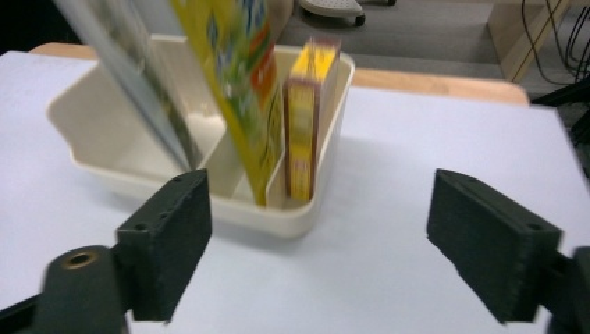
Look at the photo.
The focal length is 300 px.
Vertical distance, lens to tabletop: 23.1 centimetres.
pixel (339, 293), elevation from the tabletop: 0.0 centimetres.
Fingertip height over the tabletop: 14.0 centimetres.
